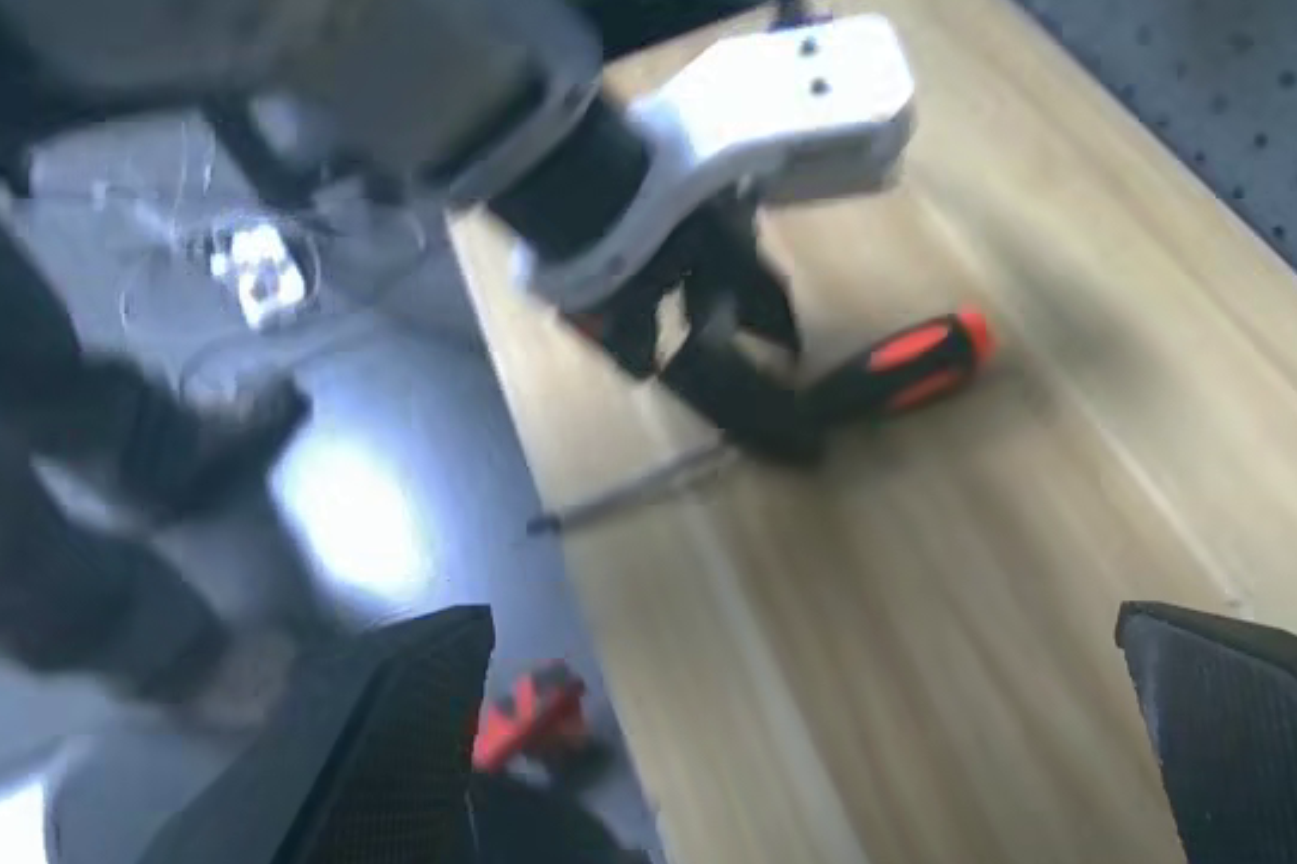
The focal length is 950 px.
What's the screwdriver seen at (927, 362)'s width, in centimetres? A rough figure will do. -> Around 3 centimetres.
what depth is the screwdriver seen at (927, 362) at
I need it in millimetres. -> Around 329 millimetres.
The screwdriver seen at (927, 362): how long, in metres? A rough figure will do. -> Around 0.07 metres.
